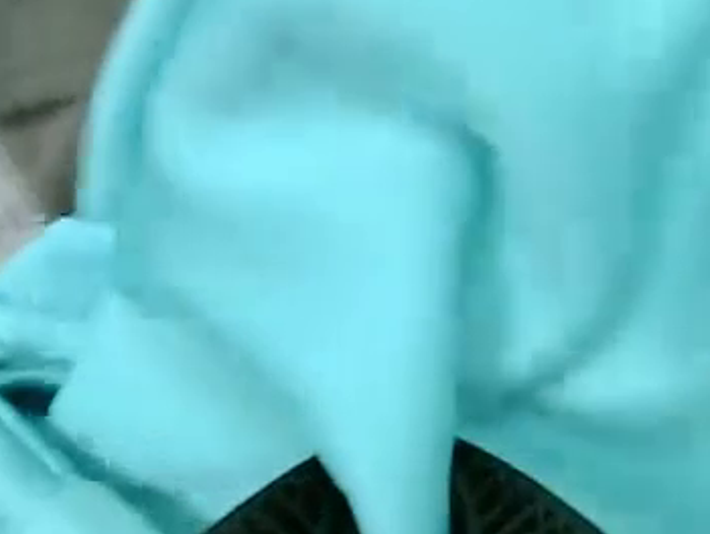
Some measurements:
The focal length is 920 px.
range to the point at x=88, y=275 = 0.17 metres
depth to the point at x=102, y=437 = 0.16 metres
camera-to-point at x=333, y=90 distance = 0.16 metres
